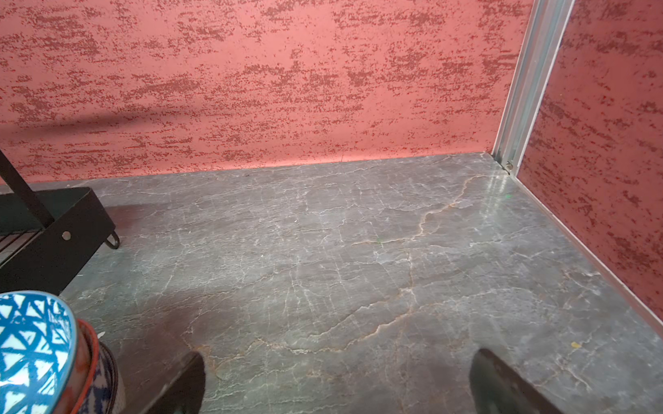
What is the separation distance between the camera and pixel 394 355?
20.4 centimetres

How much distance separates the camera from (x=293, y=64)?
40.2cm

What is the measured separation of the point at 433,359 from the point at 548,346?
0.086 m

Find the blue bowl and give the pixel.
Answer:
(4, 367)

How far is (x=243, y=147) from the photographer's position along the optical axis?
1.562ft

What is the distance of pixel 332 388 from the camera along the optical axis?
189mm

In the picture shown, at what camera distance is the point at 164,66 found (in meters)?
0.405

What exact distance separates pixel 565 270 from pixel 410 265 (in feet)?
0.460

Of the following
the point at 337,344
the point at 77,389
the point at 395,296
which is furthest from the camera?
the point at 395,296

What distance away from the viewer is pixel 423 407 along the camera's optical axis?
0.176 metres

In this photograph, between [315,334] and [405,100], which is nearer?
[315,334]

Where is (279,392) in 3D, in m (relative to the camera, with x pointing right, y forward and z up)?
(-0.036, 0.190, -0.122)

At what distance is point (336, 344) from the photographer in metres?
0.214

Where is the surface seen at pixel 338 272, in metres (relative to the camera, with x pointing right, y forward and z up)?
(0.007, 0.271, -0.061)

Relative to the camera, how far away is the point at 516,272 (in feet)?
0.826

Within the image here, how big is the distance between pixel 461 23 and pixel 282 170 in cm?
32.2

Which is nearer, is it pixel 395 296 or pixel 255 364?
pixel 255 364

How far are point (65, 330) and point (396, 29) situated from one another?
439 millimetres
